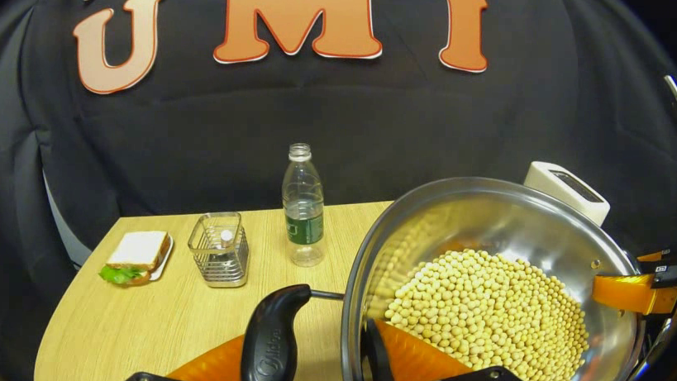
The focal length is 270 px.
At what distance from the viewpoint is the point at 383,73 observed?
501mm

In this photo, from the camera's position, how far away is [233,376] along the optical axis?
73 mm

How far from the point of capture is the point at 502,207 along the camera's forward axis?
213 millimetres

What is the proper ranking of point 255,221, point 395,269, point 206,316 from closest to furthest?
point 395,269 → point 206,316 → point 255,221

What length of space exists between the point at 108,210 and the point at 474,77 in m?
1.08

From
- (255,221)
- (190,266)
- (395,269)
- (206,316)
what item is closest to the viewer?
(395,269)

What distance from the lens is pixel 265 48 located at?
0.44 meters

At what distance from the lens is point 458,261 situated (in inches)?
8.53

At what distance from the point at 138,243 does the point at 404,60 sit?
67.8 cm

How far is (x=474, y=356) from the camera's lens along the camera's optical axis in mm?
131

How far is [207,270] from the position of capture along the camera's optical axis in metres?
0.34

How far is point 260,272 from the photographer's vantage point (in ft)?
1.29

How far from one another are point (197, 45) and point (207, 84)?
10.9cm

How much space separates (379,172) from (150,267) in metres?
0.54

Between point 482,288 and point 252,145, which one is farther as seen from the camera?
point 252,145

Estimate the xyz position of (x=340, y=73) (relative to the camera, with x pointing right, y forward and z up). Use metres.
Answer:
(0.009, 0.494, 0.276)

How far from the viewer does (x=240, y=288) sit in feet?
1.19

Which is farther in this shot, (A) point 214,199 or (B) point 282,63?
(A) point 214,199

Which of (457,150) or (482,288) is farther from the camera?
(457,150)

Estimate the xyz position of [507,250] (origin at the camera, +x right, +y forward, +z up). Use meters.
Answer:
(0.174, 0.220, -0.066)

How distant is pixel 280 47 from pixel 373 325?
1.770 feet

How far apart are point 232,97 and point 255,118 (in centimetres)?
7.3

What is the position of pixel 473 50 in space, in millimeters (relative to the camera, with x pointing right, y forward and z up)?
(327, 474, 375)
